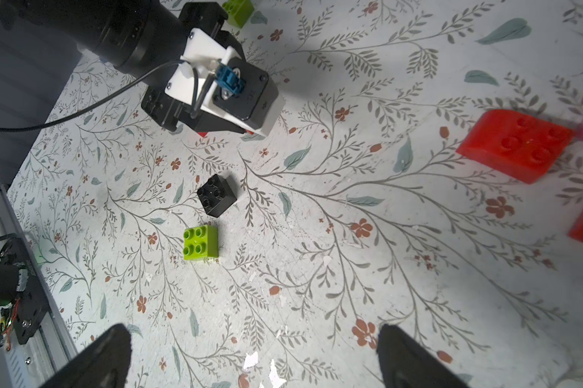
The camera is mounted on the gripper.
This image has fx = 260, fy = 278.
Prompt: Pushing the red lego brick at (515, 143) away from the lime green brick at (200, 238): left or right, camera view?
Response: Right

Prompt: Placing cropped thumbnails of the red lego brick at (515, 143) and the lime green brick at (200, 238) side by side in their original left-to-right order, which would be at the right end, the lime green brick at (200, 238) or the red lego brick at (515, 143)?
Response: The red lego brick

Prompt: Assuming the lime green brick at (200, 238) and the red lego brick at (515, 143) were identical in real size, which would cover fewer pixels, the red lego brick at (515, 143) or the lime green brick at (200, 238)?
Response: The lime green brick

